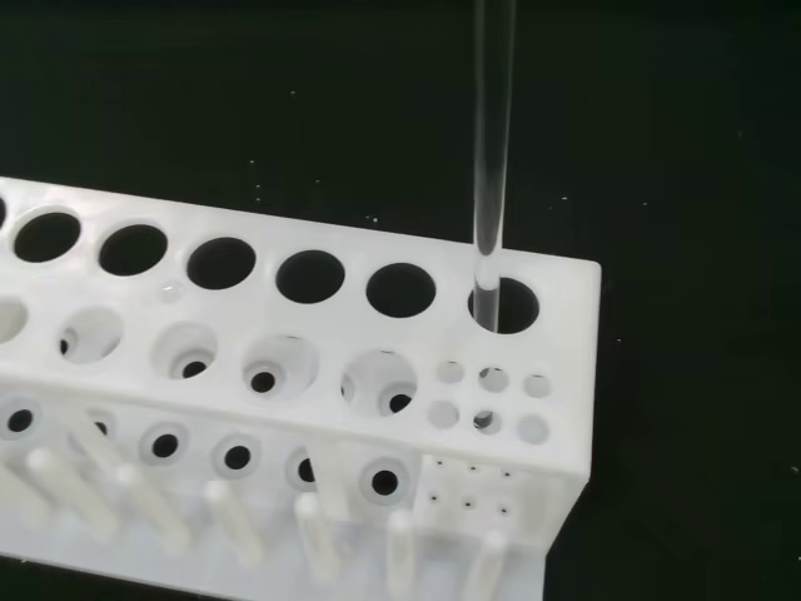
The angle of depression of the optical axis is 57°.
